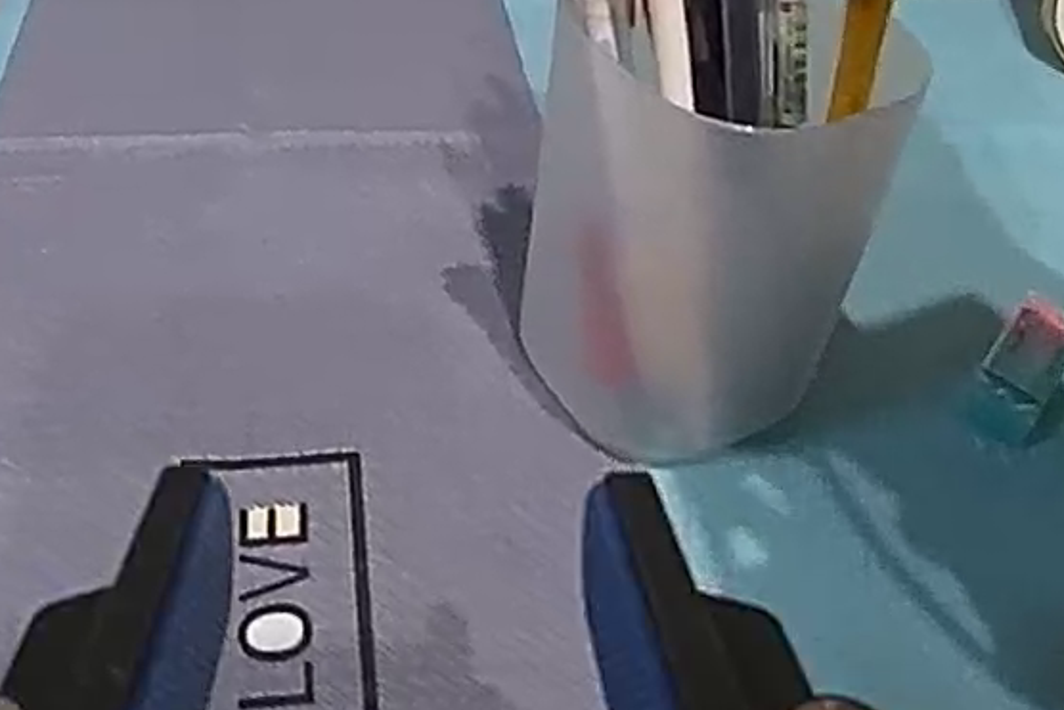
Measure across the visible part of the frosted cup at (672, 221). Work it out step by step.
True size ≈ 7.0 cm
Edges: (535, 204), (865, 246)
Apparent size = √((865 − 535)² + (246 − 204)²) = 333 px
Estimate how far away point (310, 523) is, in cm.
24.1
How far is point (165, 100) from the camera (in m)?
0.353
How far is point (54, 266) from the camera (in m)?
0.292
